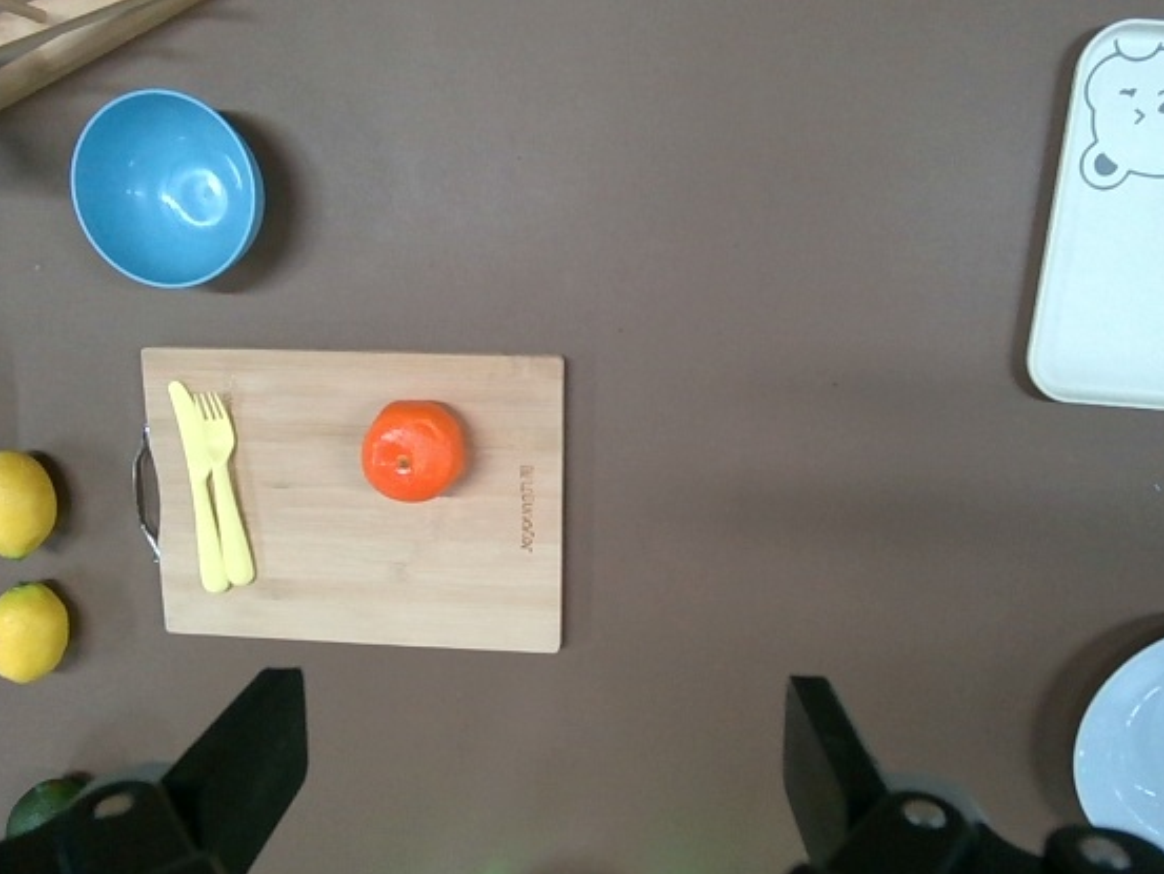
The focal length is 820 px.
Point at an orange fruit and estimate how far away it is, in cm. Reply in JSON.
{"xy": [415, 439], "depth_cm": 57.3}
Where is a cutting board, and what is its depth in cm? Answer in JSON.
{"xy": [457, 569], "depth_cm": 64.8}
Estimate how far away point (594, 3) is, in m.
0.58
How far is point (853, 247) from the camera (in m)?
0.60
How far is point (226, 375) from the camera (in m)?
0.63
